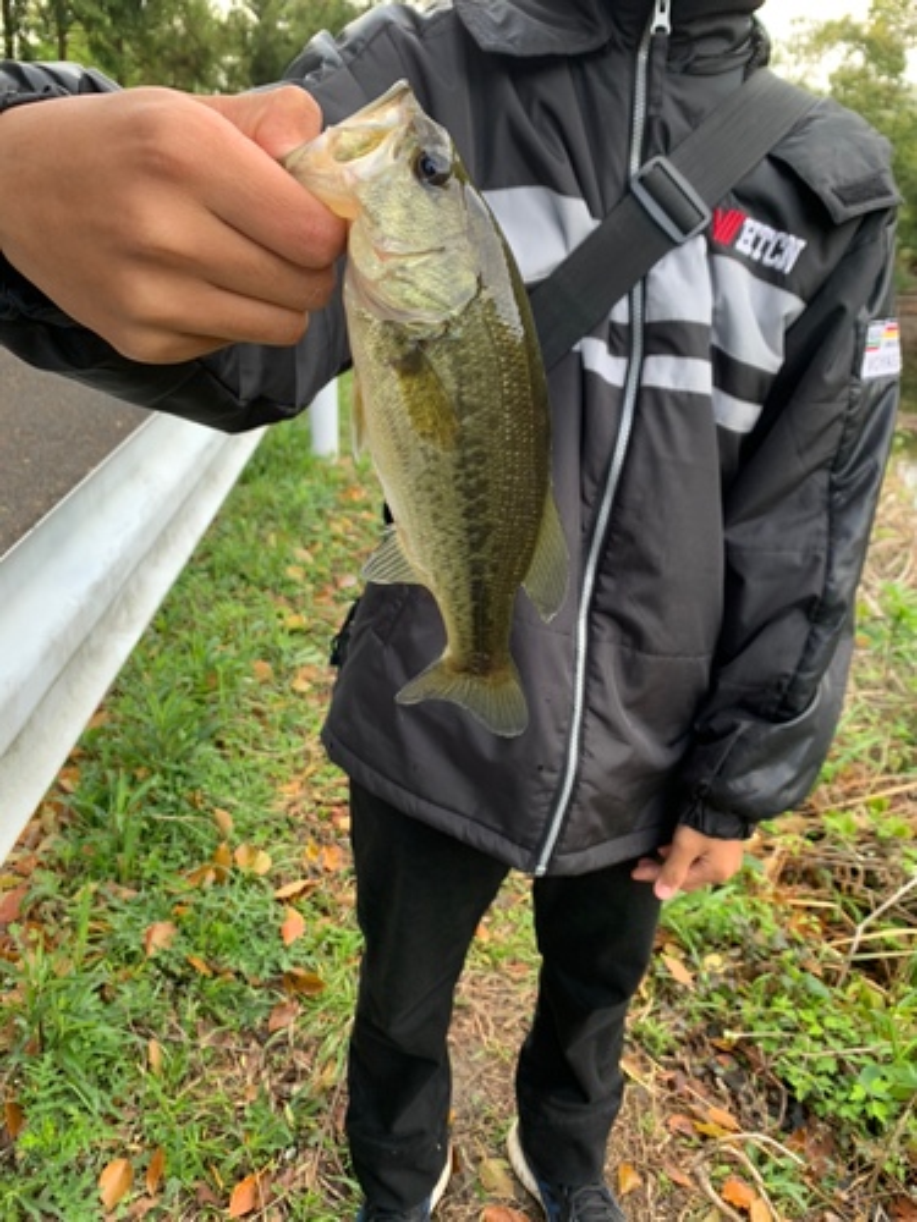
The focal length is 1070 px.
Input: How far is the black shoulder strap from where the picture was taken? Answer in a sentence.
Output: Judging by eye, the black shoulder strap is 86.4 centimetres from the camera.
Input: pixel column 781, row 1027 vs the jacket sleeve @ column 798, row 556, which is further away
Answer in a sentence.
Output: Between the jacket sleeve @ column 798, row 556 and pixel column 781, row 1027, the one that lies farther from the camera is pixel column 781, row 1027.
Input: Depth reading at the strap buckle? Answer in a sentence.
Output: Seen from the camera, the strap buckle lies at a depth of 86.4 centimetres.
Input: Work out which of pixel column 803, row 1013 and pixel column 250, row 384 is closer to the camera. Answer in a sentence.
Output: In the comparison between pixel column 803, row 1013 and pixel column 250, row 384, the closer to the camera is pixel column 250, row 384.
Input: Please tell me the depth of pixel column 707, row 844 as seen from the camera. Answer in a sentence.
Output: Judging by eye, pixel column 707, row 844 is 98.3 centimetres from the camera.
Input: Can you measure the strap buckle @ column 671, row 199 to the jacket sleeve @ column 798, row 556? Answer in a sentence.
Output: As the crow flies, the strap buckle @ column 671, row 199 to the jacket sleeve @ column 798, row 556 is 32.3 centimetres.
